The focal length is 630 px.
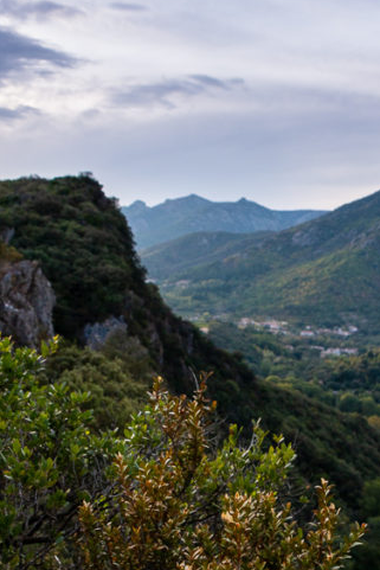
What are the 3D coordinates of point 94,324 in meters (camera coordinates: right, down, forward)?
(-6.47, 2.87, 43.32)

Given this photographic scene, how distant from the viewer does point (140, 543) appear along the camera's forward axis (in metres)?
5.38

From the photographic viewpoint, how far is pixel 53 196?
62.3 metres

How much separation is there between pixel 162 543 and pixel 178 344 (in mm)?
50007

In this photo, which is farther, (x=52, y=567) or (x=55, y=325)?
(x=55, y=325)

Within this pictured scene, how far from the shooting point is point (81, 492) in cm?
817

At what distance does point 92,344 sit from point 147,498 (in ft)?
119

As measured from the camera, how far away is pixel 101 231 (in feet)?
190

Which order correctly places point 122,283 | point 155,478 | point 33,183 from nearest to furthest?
point 155,478, point 122,283, point 33,183

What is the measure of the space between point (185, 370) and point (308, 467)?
13.0 m

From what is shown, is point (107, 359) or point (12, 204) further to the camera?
point (12, 204)

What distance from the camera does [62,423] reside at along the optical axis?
8.75 meters

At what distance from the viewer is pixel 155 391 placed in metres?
8.54

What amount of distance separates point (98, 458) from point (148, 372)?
30067mm

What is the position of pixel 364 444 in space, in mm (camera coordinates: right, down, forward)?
(19965, 18349, 68671)

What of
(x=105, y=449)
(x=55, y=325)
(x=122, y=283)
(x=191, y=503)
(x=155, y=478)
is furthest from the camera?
(x=122, y=283)

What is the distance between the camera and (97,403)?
19.8 meters

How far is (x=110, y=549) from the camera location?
5.50 m

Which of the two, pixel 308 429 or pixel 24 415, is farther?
pixel 308 429

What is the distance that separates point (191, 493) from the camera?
270 inches

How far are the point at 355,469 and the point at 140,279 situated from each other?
2741 cm

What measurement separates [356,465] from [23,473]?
5925 cm

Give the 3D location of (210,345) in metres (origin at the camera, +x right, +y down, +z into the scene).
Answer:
(2.07, 6.27, 62.74)
